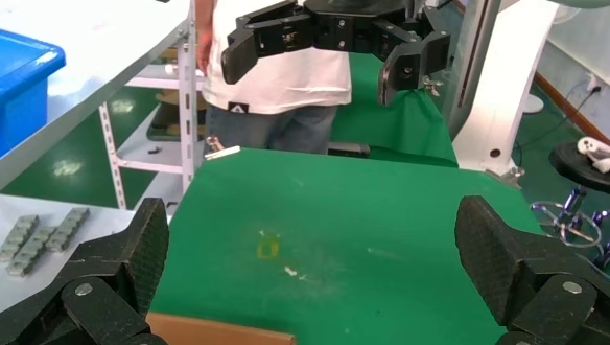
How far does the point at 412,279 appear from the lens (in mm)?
640

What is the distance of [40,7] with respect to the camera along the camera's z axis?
23.53 inches

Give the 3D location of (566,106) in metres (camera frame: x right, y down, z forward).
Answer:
(1.830, -0.464, 3.290)

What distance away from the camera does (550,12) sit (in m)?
1.683

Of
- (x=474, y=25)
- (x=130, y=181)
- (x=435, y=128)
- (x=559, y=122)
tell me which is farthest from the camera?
(x=559, y=122)

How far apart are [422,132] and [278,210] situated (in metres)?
0.739

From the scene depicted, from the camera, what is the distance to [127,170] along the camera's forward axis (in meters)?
2.231

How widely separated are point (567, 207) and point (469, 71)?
2.565 ft

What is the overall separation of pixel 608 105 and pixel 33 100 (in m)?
3.333

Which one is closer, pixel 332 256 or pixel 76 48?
pixel 76 48

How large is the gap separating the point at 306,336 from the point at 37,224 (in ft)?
1.950

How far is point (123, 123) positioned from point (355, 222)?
2253 mm

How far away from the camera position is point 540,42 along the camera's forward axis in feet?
5.683

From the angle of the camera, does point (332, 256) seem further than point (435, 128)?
No

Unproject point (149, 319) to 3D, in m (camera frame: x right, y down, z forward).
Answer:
(-0.171, 0.162, 0.486)

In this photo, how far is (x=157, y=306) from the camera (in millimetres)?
563

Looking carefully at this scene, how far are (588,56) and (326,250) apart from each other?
320.3cm

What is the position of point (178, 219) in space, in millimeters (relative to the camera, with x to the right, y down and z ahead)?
(-202, 74, 710)

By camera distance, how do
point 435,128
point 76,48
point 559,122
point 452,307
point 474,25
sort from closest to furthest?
point 76,48 < point 452,307 < point 435,128 < point 474,25 < point 559,122

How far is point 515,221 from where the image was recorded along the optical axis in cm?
77.0

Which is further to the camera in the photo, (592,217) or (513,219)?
(592,217)

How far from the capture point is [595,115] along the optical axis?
9.869 feet

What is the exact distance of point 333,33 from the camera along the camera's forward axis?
1.130 feet
